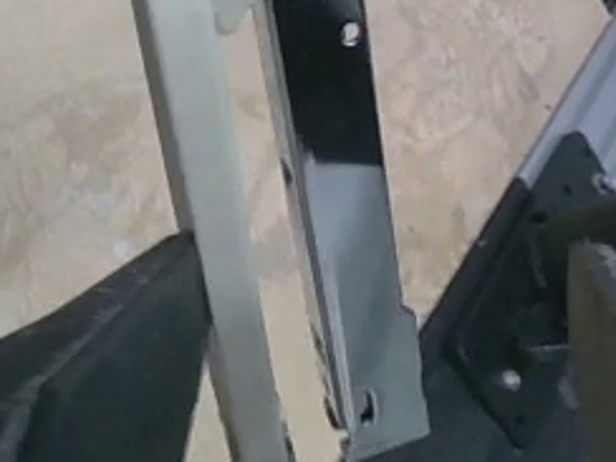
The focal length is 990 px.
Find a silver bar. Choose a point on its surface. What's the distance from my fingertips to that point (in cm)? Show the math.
Where the fingertips would meet: pixel (388, 264), depth ≈ 14.8 cm
Silver bar: pixel (311, 31), depth ≈ 14.6 cm
Forward = object depth - fingertip depth = 14.6 - 14.8 = -0.2 cm
Right of the fingertips ≈ -1.1 cm
Down from the fingertips ≈ -3.5 cm
Straight-line distance = √(forward² + right² + down²) = √((-0.2)² + (-1.1)² + (-3.5)²) = 3.7 cm
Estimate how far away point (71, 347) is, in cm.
9.8
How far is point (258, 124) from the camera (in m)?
0.407
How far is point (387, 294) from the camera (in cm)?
16.6
